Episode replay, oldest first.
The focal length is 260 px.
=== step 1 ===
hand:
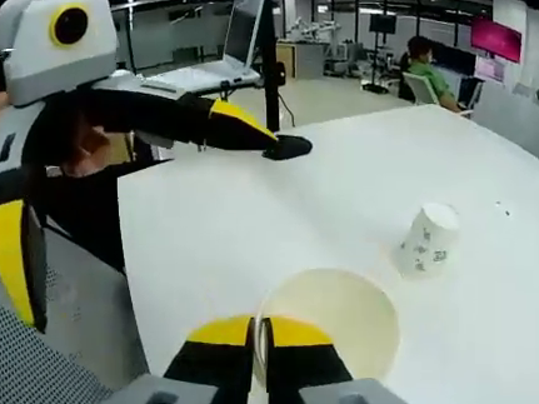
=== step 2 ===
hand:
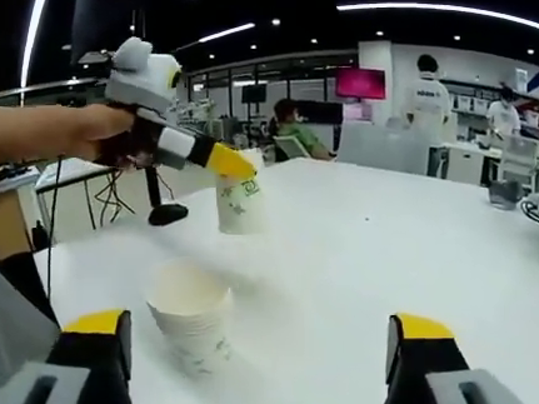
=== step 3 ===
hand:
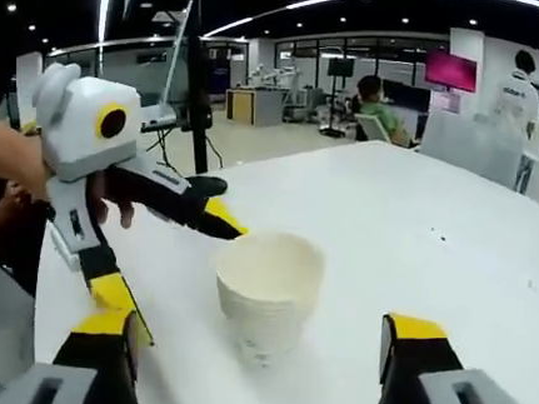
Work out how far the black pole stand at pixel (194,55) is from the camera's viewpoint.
Depth: 21.8 inches.
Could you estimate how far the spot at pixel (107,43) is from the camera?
I'd estimate 166.5 inches.
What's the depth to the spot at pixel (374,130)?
The depth is 75.2 inches.
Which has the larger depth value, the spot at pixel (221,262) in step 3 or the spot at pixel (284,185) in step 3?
That's the spot at pixel (284,185) in step 3.
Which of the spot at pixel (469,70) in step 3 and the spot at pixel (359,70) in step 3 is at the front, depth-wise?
The spot at pixel (469,70) in step 3, it seems.
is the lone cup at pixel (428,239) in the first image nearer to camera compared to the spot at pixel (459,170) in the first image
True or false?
True
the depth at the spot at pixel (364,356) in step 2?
About 9.7 inches from the camera.
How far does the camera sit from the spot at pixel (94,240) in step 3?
It's about 5.5 inches away.
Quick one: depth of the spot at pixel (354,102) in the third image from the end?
Looks like 133.2 inches.
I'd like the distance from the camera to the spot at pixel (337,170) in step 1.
Somewhere near 19.0 inches.
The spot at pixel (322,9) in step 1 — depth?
180.7 inches or so.
